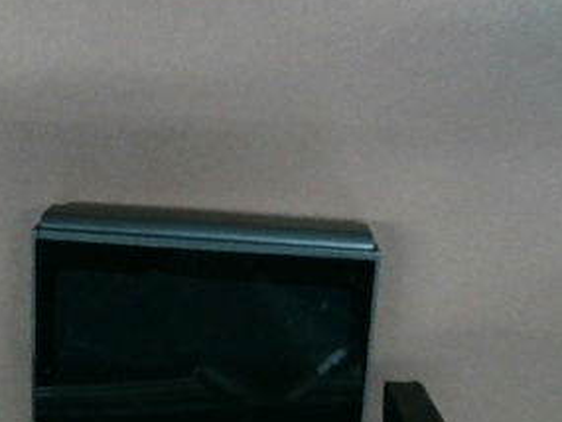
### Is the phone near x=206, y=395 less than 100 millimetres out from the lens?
Nope

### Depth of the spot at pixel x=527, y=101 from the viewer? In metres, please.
0.168

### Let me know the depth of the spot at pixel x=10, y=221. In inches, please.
6.7

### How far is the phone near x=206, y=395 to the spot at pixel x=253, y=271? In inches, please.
1.2

